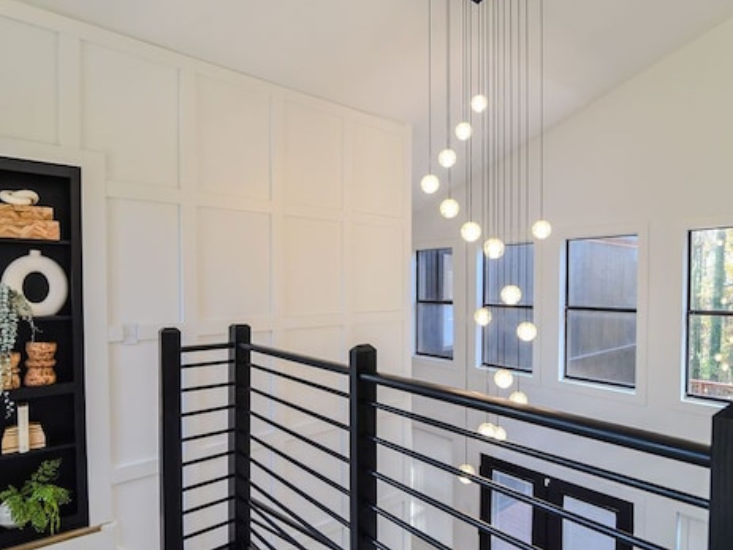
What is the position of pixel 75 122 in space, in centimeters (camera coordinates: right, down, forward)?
(-166, -86, 287)

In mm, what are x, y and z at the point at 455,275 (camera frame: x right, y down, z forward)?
(1144, 4, 6255)

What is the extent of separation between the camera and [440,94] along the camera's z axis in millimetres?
4408

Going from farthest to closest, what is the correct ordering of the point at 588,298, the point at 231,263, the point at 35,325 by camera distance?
1. the point at 588,298
2. the point at 231,263
3. the point at 35,325

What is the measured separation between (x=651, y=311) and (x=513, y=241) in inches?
65.8

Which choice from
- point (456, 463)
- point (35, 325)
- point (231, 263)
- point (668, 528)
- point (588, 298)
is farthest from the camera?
point (456, 463)

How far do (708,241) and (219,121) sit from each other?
13.7 ft

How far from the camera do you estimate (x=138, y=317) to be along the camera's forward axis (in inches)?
121

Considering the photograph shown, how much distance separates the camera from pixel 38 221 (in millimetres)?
2720

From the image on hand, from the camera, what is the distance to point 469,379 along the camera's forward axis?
6.04 metres

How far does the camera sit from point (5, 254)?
272cm

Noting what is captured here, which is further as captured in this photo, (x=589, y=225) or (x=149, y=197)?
(x=589, y=225)

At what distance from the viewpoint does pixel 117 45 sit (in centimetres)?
303

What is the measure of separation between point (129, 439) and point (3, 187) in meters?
1.59

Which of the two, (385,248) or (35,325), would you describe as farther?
(385,248)

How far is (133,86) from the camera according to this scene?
3.09m

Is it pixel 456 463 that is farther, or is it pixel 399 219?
pixel 456 463

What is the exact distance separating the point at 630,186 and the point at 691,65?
108cm

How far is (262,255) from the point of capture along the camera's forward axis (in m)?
3.67

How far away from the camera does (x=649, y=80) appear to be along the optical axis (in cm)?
449

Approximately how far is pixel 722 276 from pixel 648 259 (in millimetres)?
594

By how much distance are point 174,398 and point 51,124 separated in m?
1.75

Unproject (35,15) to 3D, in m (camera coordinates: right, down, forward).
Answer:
(-1.79, -1.40, 2.75)
